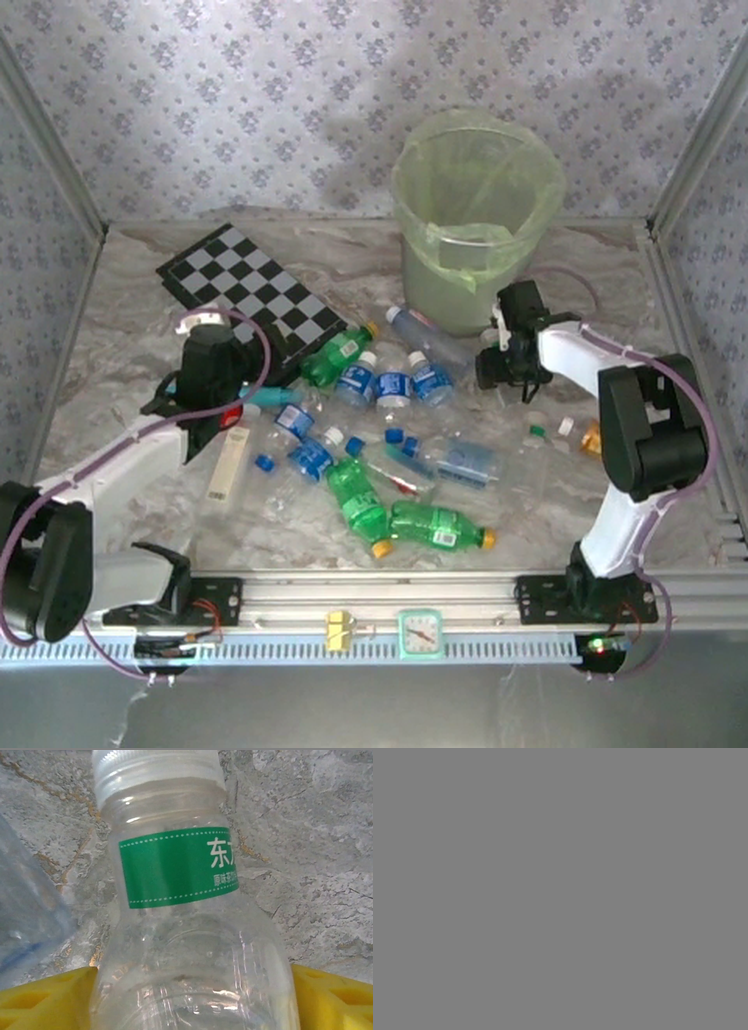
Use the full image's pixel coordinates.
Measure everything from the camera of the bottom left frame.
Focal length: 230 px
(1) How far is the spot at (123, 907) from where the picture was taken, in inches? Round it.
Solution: 4in.
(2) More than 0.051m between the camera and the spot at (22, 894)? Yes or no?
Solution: Yes.
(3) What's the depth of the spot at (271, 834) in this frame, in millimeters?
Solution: 103mm.
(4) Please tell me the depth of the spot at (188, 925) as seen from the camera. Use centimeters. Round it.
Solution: 8cm.
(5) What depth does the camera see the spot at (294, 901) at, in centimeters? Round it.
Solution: 11cm.
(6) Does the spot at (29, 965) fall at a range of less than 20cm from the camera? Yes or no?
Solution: Yes.
